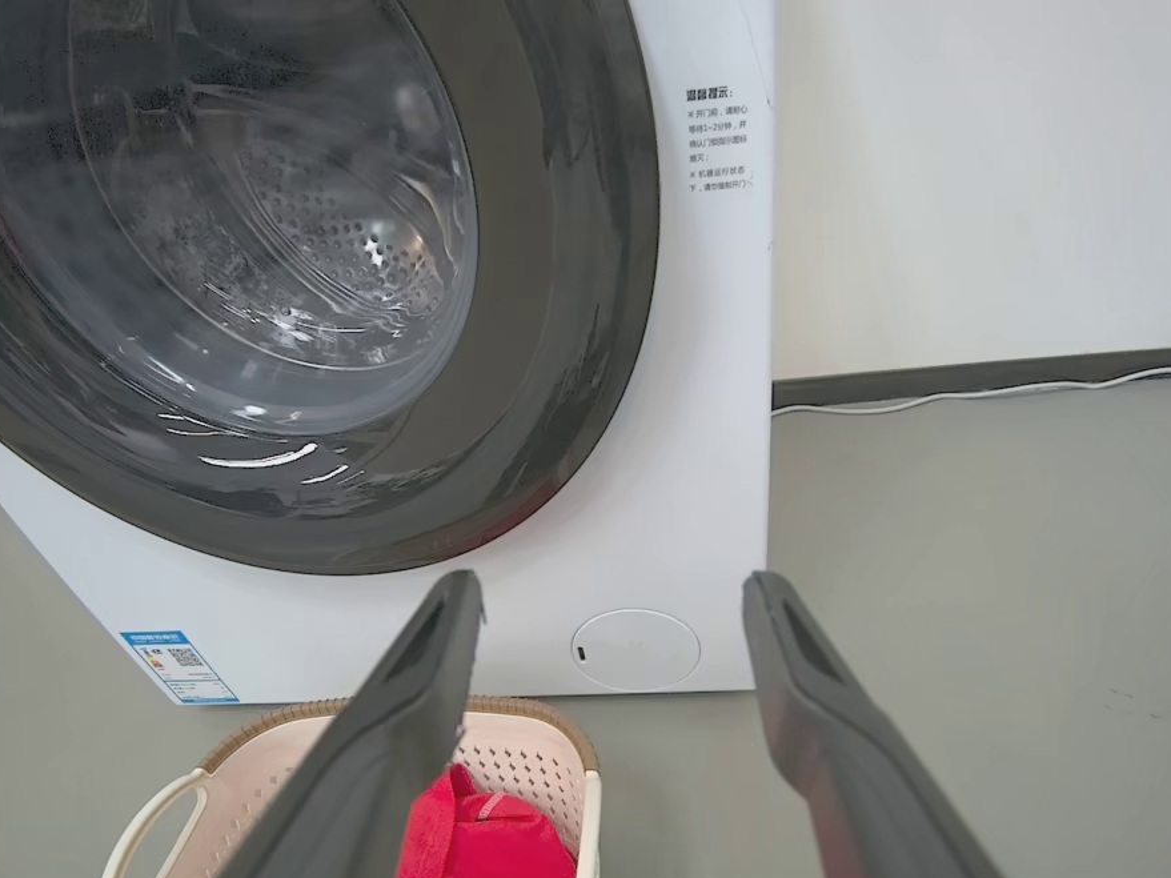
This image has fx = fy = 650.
From the camera's view, to reach the small white care label, which way must the basket at (528, 754) travel horizontally? right
Is the small white care label narrow enough to fit in a gripper that opens to 6.1 cm? yep
The small white care label doesn't move, so does the basket at (528, 754) have to travel farther from the camera or closer to the camera to get to it? closer
If you start at the basket at (528, 754) and move toward the small white care label in the picture, do you go down or up? up
